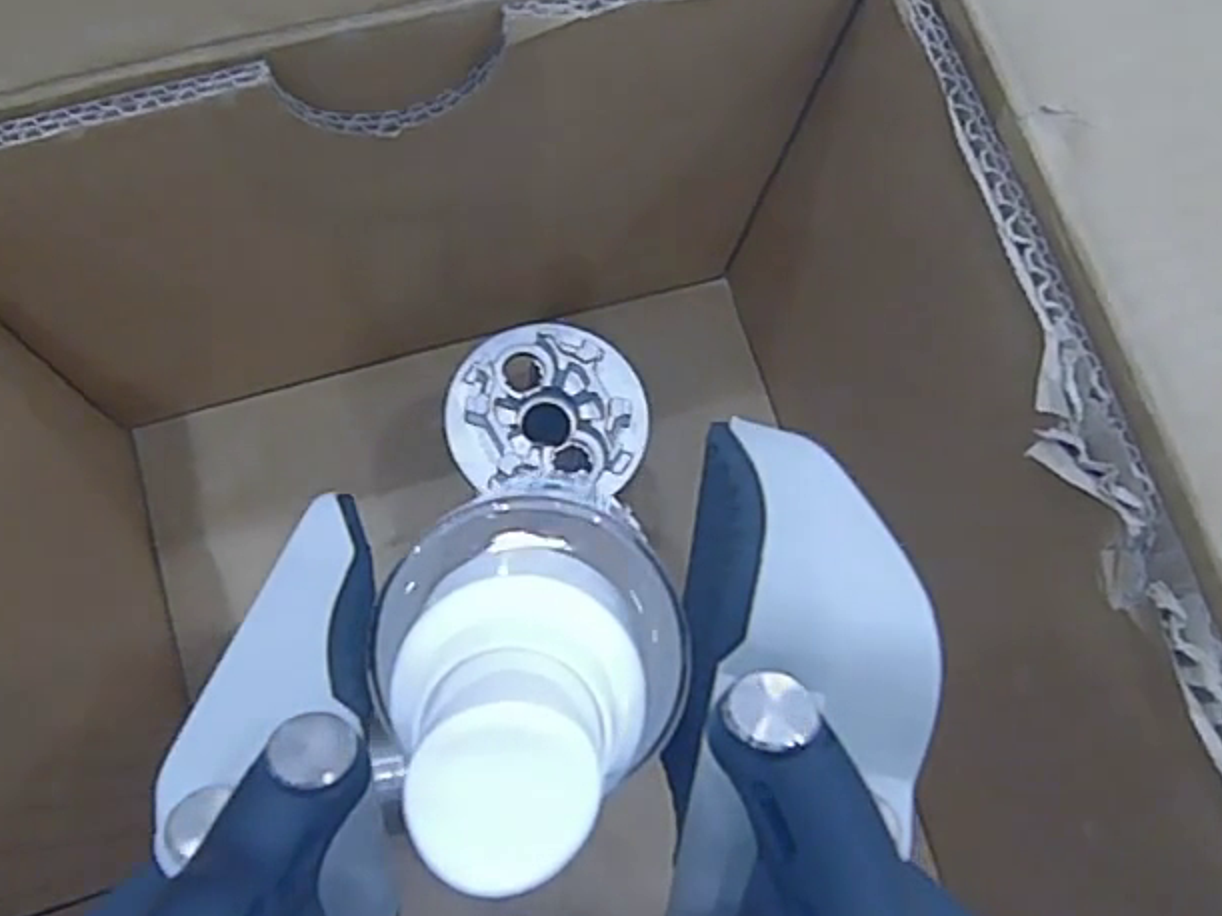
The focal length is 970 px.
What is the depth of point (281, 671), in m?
0.10
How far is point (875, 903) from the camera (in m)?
0.07
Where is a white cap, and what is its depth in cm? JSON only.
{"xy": [521, 693], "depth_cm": 8.6}
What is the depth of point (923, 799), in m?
0.30
